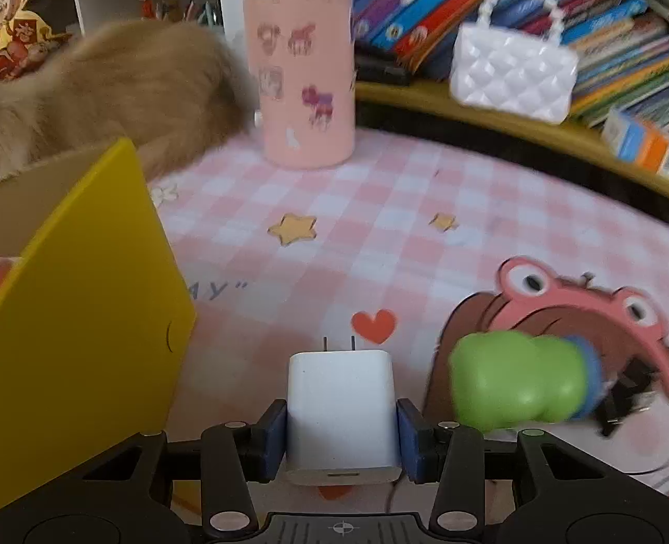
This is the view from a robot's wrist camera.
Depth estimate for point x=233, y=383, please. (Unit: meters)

Its depth is about 0.192 meters.

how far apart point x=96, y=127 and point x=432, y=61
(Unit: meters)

The distance is about 0.369 meters.

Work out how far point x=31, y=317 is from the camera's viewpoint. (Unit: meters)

The depth is 0.090 meters.

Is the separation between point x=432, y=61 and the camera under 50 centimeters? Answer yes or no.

yes

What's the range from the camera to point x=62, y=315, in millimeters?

Point x=62, y=315 sits about 105 millimeters away.

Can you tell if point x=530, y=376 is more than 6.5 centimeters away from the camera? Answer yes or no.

yes

